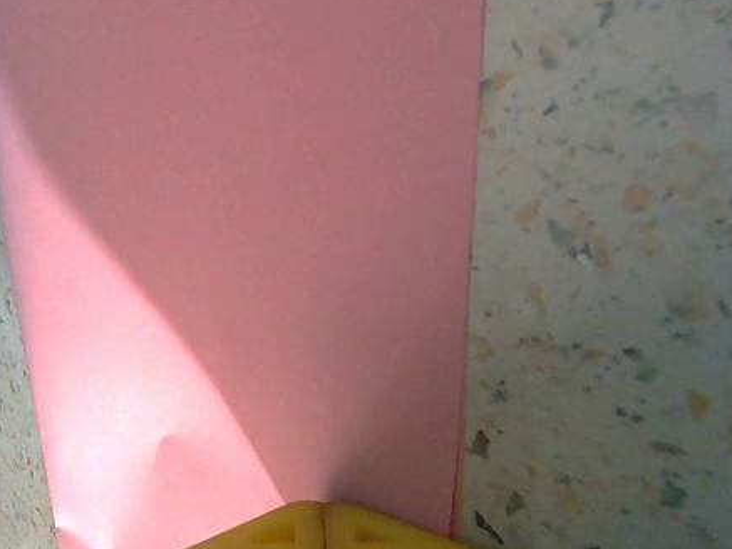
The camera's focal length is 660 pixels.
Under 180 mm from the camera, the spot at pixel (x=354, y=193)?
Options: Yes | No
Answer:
Yes
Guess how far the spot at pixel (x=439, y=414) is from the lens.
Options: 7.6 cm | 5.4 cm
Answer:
7.6 cm
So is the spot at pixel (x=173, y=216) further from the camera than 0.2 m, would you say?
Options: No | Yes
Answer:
No
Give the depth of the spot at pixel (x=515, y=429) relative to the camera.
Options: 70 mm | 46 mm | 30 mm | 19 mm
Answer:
70 mm
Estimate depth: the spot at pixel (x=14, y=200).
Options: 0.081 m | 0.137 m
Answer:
0.137 m
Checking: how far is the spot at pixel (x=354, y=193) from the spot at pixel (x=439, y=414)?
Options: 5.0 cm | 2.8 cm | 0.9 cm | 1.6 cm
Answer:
2.8 cm
